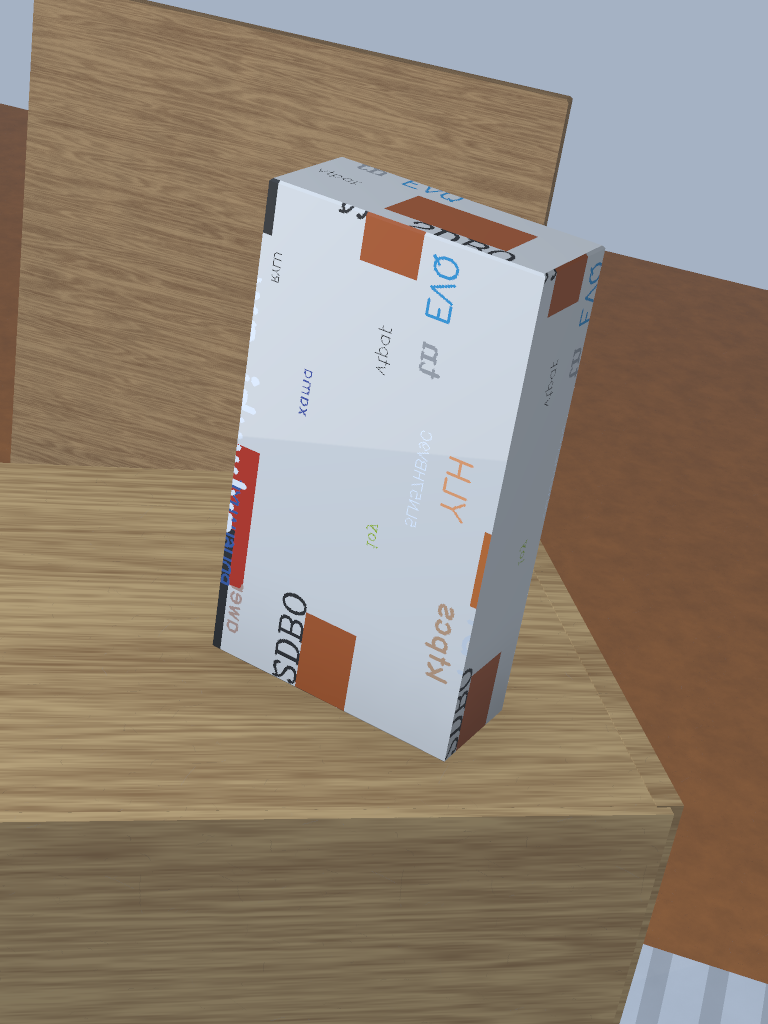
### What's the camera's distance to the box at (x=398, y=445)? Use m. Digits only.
0.49

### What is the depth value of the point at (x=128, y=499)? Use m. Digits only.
0.64

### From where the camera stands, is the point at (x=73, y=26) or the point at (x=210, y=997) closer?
point at (x=210, y=997)

